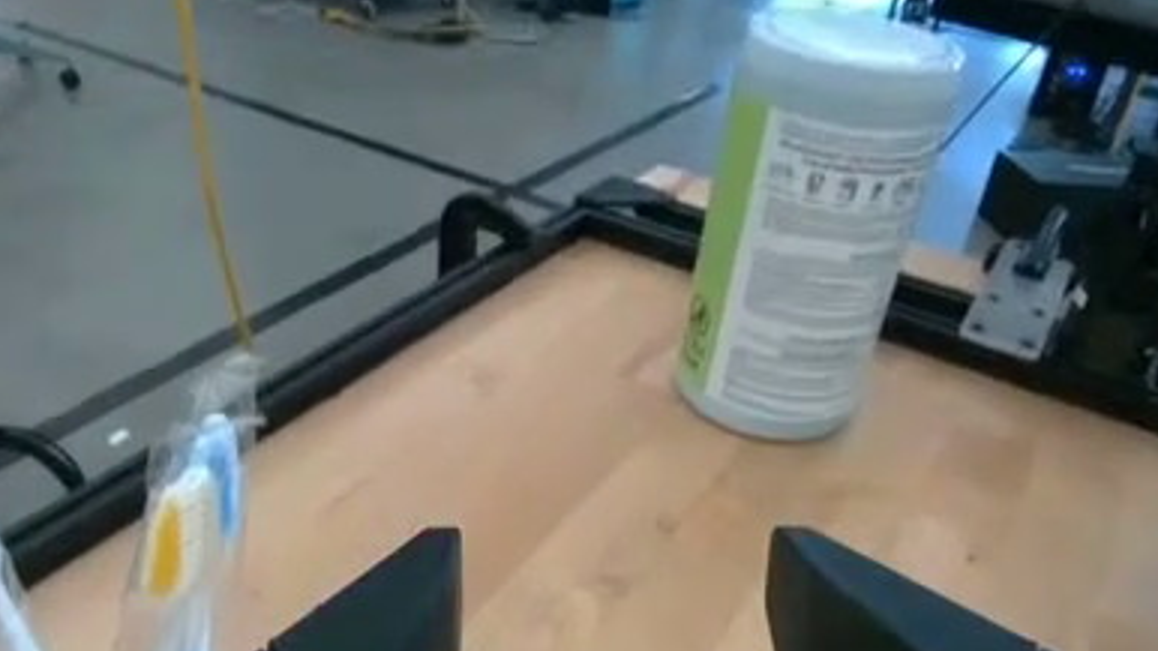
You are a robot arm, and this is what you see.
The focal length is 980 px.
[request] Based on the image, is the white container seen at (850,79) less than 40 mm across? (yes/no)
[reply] No.
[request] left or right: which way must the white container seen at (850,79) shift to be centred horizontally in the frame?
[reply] Left.
